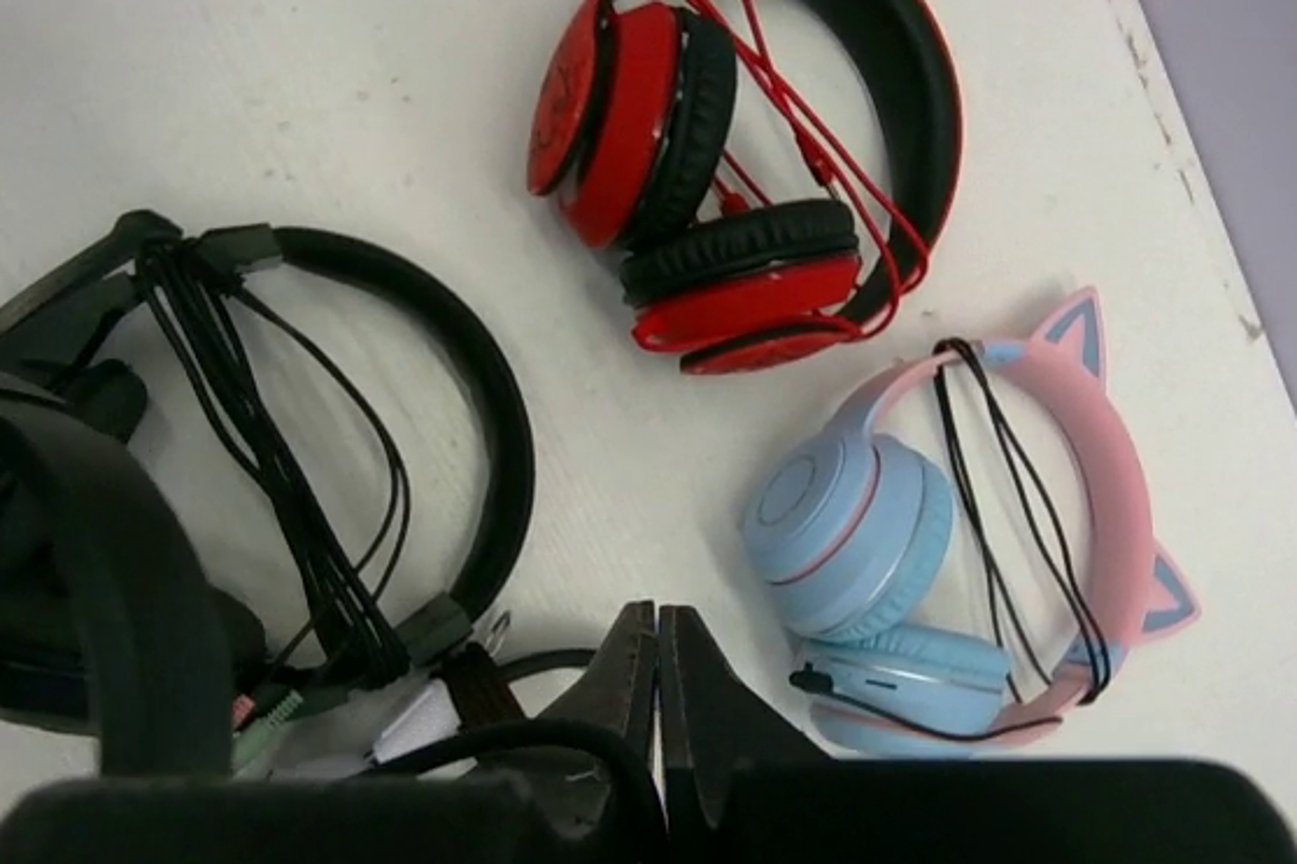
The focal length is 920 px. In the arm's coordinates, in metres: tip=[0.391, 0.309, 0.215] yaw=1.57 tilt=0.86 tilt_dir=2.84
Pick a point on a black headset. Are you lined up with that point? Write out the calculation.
Black headset: pixel (8, 643)
Going straight down, the gripper lands at: (477, 526)
Offset right in the picture ≈ -0.137 m
Offset up in the picture ≈ -0.024 m
Picture right, in the arm's axes = (cos(yaw), sin(yaw)) = (cos(1.57), sin(1.57)) = (0.001, 1.000)
Picture up, in the arm's axes = (-sin(yaw), cos(yaw)) = (-1.000, 0.001)
Move = offset right × picture right + offset up × picture up = -0.137 × (0.001, 1.000) + (-0.024) × (-1.000, 0.001) = (0.024, -0.137) m
Goal = tip + move = (0.391, 0.309) + (0.024, -0.137) = (0.415, 0.172) m
Distance to move = √(0.024² + (-0.137)²) = 0.139 m
Lined up (within 0.02 m)? 0.139 ≥ 0.02, so no
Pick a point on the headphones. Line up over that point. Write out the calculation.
Headphones: pixel (748, 289)
Going straight down, the gripper lands at: (477, 526)
Offset right in the picture ≈ 0.082 m
Offset up in the picture ≈ 0.080 m
Picture right, in the arm's axes = (cos(yaw), sin(yaw)) = (cos(1.57), sin(1.57)) = (0.001, 1.000)
Picture up, in the arm's axes = (-sin(yaw), cos(yaw)) = (-1.000, 0.001)
Move = offset right × picture right + offset up × picture up = 0.082 × (0.001, 1.000) + 0.080 × (-1.000, 0.001) = (-0.080, 0.082) m
Goal = tip + move = (0.391, 0.309) + (-0.080, 0.082) = (0.311, 0.391) m
Distance to move = √((-0.080)² + 0.082²) = 0.115 m
Lined up to begin with (within 0.02 m)? 0.115 ≥ 0.02, so no
